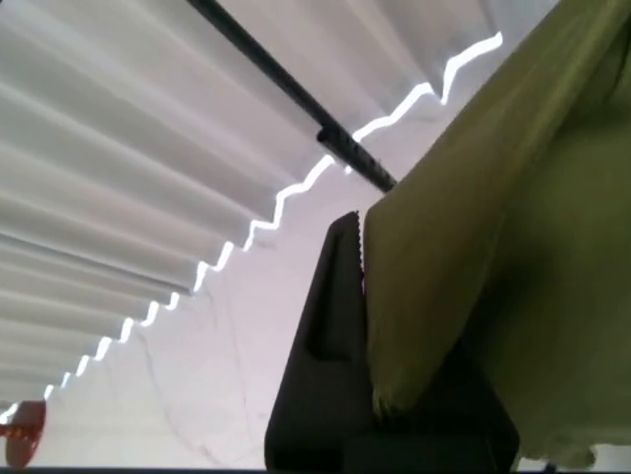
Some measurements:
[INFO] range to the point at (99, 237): 154.6 centimeters
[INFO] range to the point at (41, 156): 123.7 centimeters
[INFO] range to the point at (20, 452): 226.2 centimeters
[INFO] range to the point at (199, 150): 140.6 centimeters
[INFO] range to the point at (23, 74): 107.1 centimeters
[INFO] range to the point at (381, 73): 138.6 centimeters
